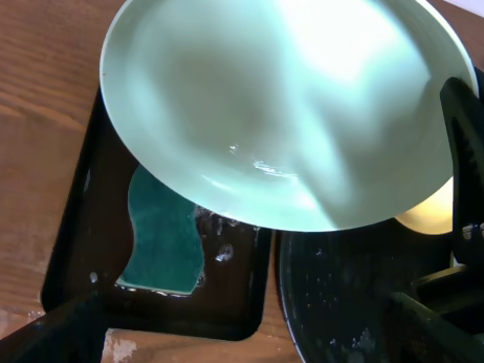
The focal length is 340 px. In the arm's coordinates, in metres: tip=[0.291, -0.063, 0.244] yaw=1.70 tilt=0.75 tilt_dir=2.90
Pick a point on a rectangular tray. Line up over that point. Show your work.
Rectangular tray: pixel (75, 221)
Going straight down, the gripper lands at: (162, 282)
Offset right in the picture ≈ -0.081 m
Offset up in the picture ≈ 0.054 m
Picture right, in the arm's axes = (cos(yaw), sin(yaw)) = (cos(1.70), sin(1.70)) = (-0.129, 0.992)
Picture up, in the arm's axes = (-sin(yaw), cos(yaw)) = (-0.992, -0.129)
Move = offset right · picture right + offset up · picture up = -0.081 · (-0.129, 0.992) + 0.054 · (-0.992, -0.129) = (-0.043, -0.087) m
Goal = tip + move = (0.291, -0.063) + (-0.043, -0.087) = (0.248, -0.150) m
Length of the move = √((-0.043)² + (-0.087)²) = 0.097 m
Lined up already (within 0.02 m)? 0.097 ≥ 0.02, so no
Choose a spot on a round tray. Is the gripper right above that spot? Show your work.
Round tray: pixel (347, 325)
Going straight down, the gripper lands at: (162, 282)
Offset right in the picture ≈ 0.203 m
Offset up in the picture ≈ -0.047 m
Picture right, in the arm's axes = (cos(yaw), sin(yaw)) = (cos(1.70), sin(1.70)) = (-0.129, 0.992)
Picture up, in the arm's axes = (-sin(yaw), cos(yaw)) = (-0.992, -0.129)
Move = offset right · picture right + offset up · picture up = 0.203 · (-0.129, 0.992) + (-0.047) · (-0.992, -0.129) = (0.020, 0.207) m
Goal = tip + move = (0.291, -0.063) + (0.020, 0.207) = (0.311, 0.144) m
Length of the move = √(0.020² + 0.207²) = 0.208 m
Lined up (within 0.02 m)? 0.208 ≥ 0.02, so no
